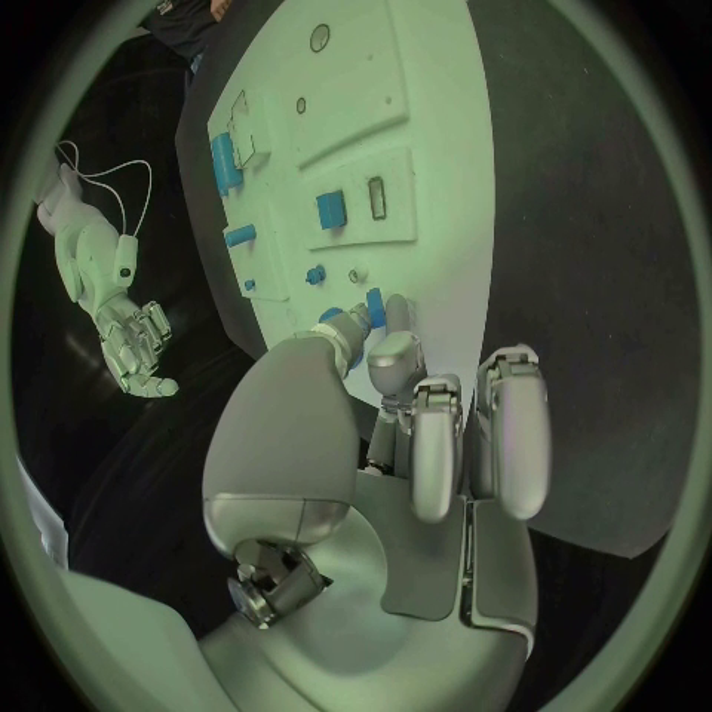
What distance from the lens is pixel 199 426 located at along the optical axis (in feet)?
2.004

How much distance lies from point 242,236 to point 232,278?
0.727ft

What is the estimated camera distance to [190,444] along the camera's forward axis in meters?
0.558

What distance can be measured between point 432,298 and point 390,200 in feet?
0.209

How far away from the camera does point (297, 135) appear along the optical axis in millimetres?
133

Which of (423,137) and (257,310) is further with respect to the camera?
(257,310)

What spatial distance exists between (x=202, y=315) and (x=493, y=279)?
1.283 metres

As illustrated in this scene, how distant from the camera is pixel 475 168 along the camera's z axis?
87 mm

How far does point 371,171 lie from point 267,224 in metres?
0.154

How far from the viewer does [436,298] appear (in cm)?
14.1

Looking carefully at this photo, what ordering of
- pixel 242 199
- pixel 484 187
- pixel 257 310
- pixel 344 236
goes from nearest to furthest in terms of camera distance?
pixel 484 187
pixel 344 236
pixel 242 199
pixel 257 310

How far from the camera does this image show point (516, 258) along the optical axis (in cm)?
9.6

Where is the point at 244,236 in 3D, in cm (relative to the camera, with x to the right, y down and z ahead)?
(-14.3, -11.9, 21.3)

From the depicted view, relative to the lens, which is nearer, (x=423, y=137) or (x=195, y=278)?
(x=423, y=137)

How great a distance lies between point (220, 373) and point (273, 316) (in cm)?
69.6

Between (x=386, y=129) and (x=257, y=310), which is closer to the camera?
(x=386, y=129)

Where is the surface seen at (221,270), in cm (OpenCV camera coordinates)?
(-33.5, -16.7, 41.3)

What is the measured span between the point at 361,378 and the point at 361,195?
6.30 inches

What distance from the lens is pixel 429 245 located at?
0.127m

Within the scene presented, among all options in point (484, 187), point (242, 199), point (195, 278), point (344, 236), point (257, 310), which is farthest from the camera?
point (195, 278)

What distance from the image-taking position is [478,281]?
0.383 ft

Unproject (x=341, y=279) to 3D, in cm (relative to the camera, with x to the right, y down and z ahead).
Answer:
(-1.7, -5.9, 19.1)

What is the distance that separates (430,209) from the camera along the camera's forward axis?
115 mm
